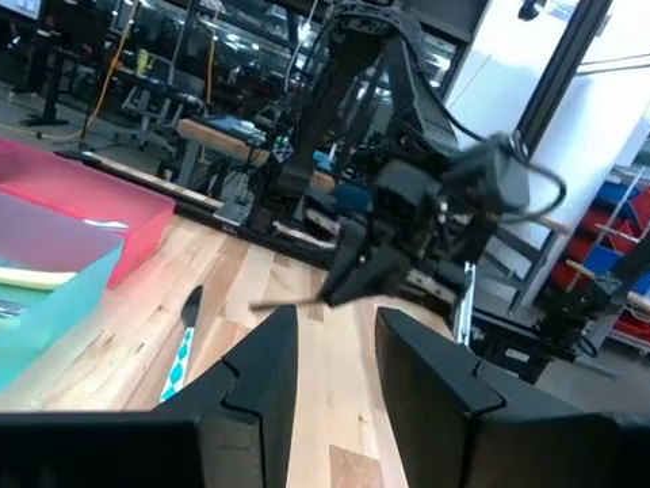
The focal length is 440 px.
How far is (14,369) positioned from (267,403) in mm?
310

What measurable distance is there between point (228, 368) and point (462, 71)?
4.79 metres

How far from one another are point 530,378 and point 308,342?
0.54 m

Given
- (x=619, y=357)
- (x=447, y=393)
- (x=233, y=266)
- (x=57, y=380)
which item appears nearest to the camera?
(x=447, y=393)

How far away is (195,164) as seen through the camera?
2017mm

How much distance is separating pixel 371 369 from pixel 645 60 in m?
4.02

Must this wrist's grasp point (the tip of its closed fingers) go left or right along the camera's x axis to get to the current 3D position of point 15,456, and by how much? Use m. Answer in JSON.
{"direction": "left", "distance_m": 0.028}

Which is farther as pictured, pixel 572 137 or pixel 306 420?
pixel 572 137

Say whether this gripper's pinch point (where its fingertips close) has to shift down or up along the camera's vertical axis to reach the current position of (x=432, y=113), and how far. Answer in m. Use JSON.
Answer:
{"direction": "up", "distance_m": 0.170}

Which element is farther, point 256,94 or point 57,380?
point 256,94

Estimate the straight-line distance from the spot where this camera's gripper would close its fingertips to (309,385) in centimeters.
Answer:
34.3

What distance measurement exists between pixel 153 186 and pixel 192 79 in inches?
131.89

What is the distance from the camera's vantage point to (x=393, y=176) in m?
0.42

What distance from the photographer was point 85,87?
3.85 m

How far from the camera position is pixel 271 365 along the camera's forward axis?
7.2 centimetres

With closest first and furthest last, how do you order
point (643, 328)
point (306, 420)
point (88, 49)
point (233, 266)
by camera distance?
point (306, 420), point (233, 266), point (88, 49), point (643, 328)

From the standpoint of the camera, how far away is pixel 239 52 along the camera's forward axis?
393.1 cm

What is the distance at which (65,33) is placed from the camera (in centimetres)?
338.3

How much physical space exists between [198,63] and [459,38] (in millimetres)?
2475

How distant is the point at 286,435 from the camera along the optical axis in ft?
0.27

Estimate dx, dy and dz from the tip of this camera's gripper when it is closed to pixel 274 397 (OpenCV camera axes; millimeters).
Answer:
(-10, 3, -44)

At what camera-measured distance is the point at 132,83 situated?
11.732 feet

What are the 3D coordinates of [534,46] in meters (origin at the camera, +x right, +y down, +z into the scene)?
(1.940, -1.837, 4.213)

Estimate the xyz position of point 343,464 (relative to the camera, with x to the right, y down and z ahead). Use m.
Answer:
(0.014, 0.176, 0.350)

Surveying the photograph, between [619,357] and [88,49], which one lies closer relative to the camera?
[88,49]

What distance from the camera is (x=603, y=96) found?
3.60 metres

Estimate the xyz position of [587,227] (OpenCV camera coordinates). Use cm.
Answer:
(225.9, -14.6, 393.5)
